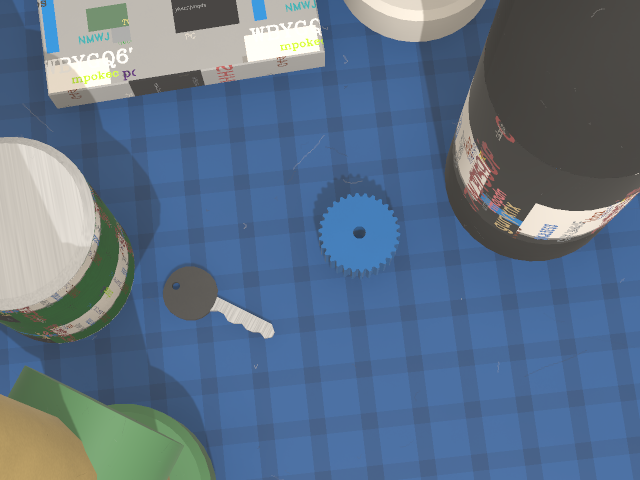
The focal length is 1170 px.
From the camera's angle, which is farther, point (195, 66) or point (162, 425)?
point (195, 66)

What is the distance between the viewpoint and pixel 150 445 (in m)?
0.40

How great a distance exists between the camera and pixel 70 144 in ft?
1.98

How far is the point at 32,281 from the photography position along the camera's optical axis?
47.6cm

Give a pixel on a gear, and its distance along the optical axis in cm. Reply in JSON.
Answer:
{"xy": [364, 224], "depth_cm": 57.4}

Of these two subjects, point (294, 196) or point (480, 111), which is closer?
point (480, 111)

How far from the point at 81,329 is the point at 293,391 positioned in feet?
0.35

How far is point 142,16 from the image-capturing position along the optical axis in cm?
59.6

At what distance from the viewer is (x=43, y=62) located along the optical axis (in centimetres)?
61.3

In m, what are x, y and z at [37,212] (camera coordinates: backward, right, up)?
(-0.482, -0.116, 0.011)

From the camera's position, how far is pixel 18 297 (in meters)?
0.47

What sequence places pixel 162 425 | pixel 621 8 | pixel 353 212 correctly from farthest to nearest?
pixel 353 212, pixel 162 425, pixel 621 8

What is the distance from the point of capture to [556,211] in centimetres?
49.0

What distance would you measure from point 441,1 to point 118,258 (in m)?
0.20

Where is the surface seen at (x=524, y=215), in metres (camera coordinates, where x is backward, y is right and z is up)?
(-0.510, 0.089, 0.011)

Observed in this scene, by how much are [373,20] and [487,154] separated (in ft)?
0.48

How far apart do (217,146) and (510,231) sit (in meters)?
0.16

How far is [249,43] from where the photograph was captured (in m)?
0.59
